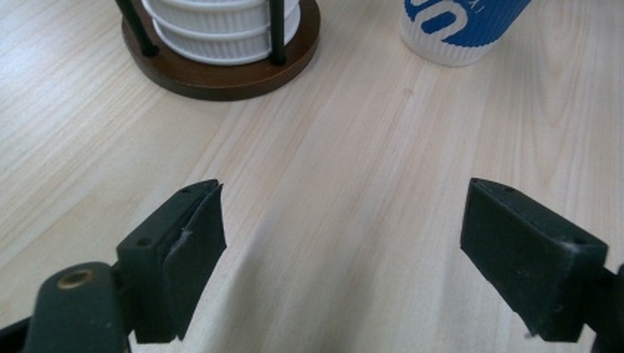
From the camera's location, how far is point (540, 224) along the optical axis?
0.214 ft

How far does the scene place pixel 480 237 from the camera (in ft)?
0.270

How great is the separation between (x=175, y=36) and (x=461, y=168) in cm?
15.1

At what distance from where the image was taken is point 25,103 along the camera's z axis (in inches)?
5.89

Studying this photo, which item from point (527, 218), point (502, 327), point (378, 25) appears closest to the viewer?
point (527, 218)

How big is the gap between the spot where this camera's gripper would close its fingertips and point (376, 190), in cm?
3.8

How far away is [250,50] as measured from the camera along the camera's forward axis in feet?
0.505

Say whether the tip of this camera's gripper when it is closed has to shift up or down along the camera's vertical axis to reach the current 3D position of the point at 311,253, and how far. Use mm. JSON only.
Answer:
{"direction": "down", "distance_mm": 25}

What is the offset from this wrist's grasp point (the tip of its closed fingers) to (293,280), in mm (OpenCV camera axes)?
(-17, 34, 11)

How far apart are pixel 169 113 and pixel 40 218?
6.8 cm

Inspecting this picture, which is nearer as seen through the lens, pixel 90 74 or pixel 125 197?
pixel 125 197

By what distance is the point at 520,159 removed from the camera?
161 mm

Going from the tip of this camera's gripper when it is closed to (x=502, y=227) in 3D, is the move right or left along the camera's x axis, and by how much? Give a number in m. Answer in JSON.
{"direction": "right", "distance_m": 0.034}

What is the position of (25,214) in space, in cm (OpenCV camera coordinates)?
(-11.4, 1.5, 12.6)

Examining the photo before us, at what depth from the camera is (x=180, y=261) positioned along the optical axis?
0.219 feet

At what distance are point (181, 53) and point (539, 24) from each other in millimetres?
237

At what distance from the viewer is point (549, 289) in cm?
6.2

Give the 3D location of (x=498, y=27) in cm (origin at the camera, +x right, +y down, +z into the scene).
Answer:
(9.7, -7.7, 16.3)

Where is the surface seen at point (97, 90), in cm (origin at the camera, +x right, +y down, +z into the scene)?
(-10.6, -4.2, 15.7)

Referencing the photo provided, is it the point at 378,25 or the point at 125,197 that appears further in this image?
the point at 378,25

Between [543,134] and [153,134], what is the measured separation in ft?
0.660

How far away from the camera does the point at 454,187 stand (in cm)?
15.0

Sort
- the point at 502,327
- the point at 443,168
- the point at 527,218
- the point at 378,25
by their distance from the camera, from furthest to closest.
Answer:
the point at 378,25, the point at 443,168, the point at 502,327, the point at 527,218

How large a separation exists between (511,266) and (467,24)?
136mm

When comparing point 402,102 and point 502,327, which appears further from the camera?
point 402,102

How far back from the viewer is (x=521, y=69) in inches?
7.68
